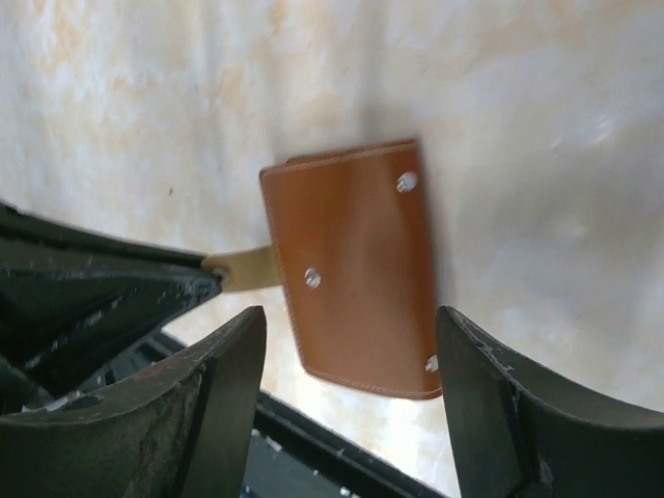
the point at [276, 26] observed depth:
8.0 inches.
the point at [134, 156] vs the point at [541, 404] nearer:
The point at [541, 404].
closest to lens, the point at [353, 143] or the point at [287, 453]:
The point at [353, 143].
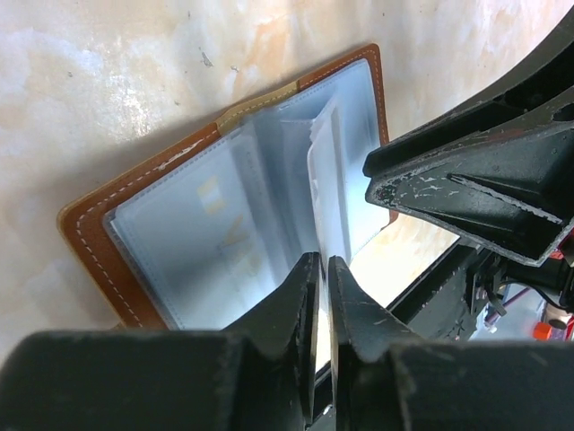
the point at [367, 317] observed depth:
3.3 inches.
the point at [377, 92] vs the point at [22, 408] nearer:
The point at [22, 408].
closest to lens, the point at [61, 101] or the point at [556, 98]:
The point at [61, 101].
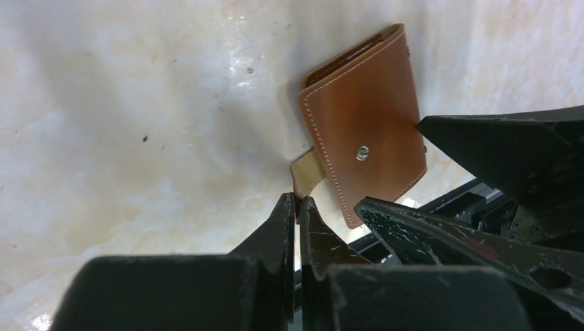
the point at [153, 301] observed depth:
1.2 inches.
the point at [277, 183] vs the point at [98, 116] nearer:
The point at [98, 116].
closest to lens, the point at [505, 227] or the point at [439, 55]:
The point at [439, 55].
